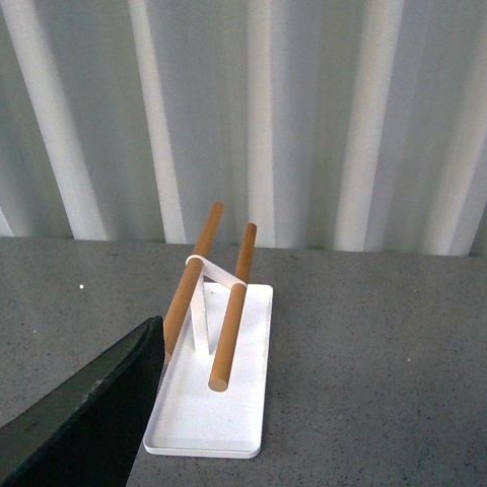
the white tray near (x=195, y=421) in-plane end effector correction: 3.9 inches left, then 10.8 inches down
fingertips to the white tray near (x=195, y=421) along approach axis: 7.1 inches
